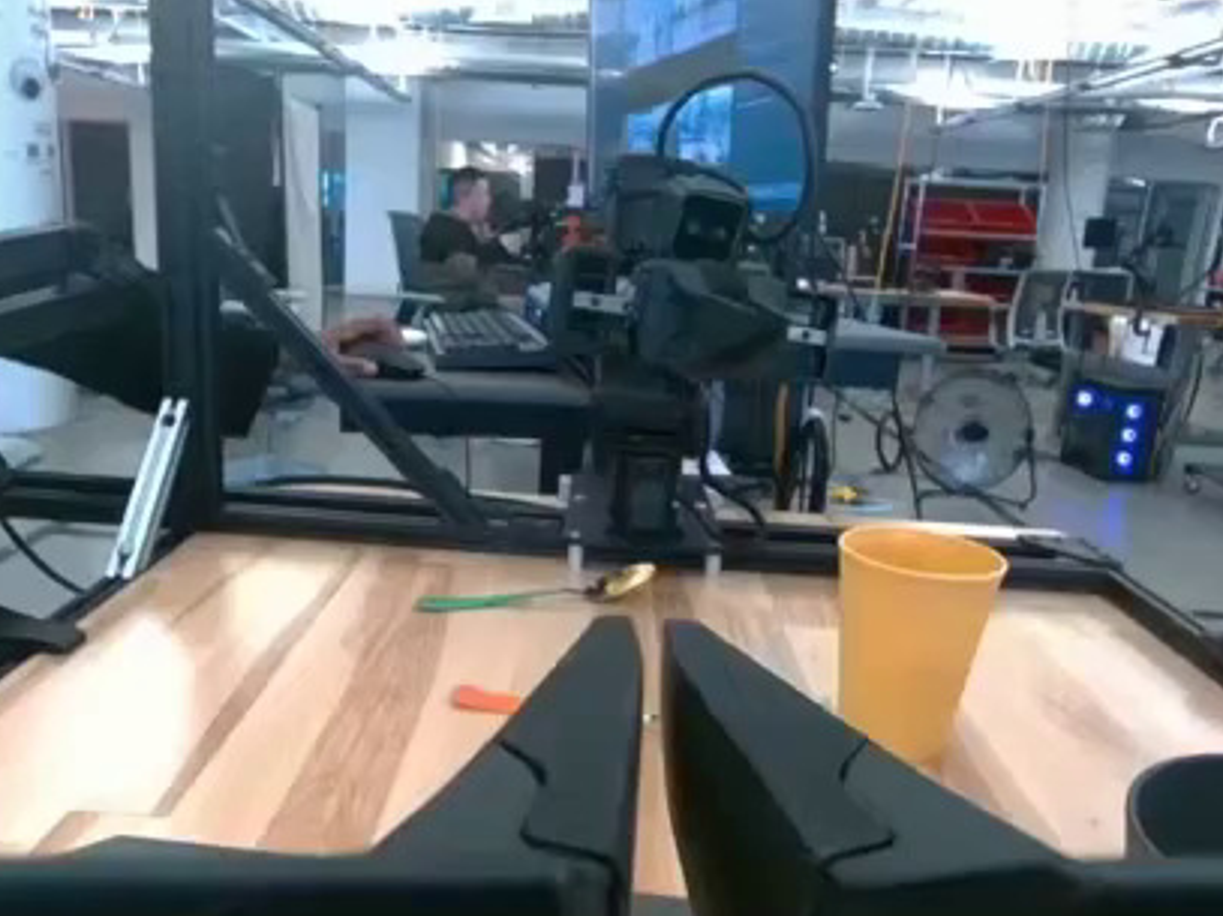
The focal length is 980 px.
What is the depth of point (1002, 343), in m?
5.48
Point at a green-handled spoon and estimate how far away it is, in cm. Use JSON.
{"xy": [620, 581], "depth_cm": 71.2}
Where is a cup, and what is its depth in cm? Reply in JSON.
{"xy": [939, 608], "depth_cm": 46.6}
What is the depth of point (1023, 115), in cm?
529.1
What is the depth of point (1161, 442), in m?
4.51
